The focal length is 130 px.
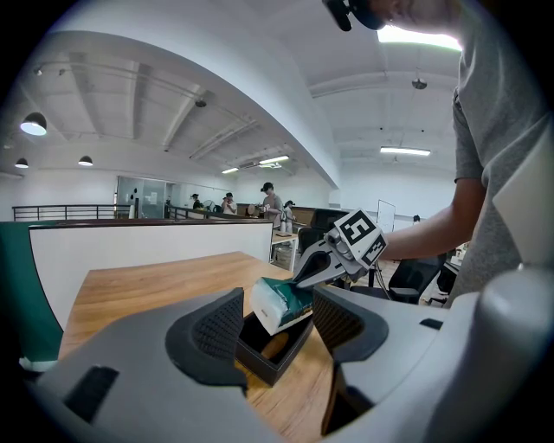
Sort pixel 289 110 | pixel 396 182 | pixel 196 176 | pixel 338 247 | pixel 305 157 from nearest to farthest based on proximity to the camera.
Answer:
pixel 338 247 < pixel 289 110 < pixel 305 157 < pixel 396 182 < pixel 196 176

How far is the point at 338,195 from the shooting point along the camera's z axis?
407.6cm

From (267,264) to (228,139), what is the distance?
14.348ft

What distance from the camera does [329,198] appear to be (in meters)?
4.266

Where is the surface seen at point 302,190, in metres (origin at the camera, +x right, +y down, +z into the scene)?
(0.990, -1.157, 4.841)

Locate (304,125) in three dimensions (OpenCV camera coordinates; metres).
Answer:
(0.450, -1.562, 1.815)

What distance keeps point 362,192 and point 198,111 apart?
5308 millimetres

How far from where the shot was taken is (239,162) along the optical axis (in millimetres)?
5266

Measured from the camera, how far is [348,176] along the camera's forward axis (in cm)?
393.2

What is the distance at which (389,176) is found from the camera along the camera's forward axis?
3260 millimetres

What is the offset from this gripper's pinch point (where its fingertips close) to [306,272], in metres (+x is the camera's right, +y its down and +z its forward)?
(0.058, 0.060, 0.160)

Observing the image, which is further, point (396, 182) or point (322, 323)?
point (396, 182)

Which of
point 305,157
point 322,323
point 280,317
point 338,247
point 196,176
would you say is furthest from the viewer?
point 196,176

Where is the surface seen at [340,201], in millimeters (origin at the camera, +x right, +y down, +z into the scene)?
(2130, -664, 4059)

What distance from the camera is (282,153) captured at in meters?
4.378

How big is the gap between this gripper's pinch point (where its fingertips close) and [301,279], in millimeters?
152

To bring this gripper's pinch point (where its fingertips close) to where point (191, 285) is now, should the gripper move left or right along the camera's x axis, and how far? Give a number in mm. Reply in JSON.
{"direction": "left", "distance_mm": 375}

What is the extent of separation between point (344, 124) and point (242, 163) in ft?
13.415

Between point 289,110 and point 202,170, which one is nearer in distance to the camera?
point 289,110

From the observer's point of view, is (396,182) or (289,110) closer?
(289,110)

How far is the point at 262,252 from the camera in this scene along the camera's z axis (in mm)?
1335

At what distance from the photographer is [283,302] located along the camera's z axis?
0.613 ft

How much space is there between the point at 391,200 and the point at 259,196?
16.202ft

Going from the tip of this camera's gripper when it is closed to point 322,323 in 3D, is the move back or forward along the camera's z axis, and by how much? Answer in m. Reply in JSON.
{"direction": "back", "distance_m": 0.021}

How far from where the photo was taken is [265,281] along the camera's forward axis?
220 millimetres

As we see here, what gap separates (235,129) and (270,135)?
103.0 centimetres

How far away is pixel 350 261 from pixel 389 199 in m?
4.642
